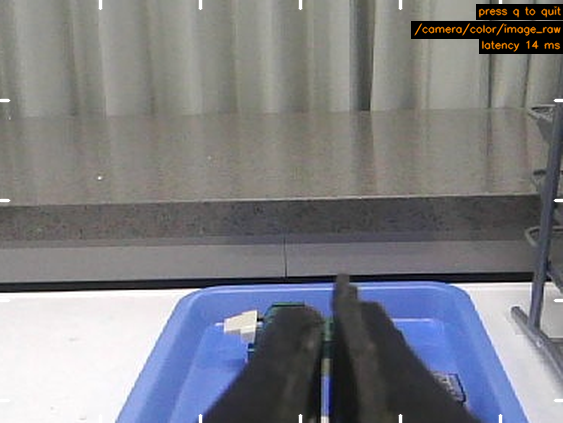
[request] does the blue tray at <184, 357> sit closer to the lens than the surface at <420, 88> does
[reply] yes
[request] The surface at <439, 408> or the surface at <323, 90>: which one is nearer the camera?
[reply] surface at <439, 408>
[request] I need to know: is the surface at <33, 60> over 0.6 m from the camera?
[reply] yes
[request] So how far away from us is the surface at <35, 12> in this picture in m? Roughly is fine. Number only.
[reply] 1.3
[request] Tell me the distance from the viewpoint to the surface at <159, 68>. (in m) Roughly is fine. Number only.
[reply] 1.3
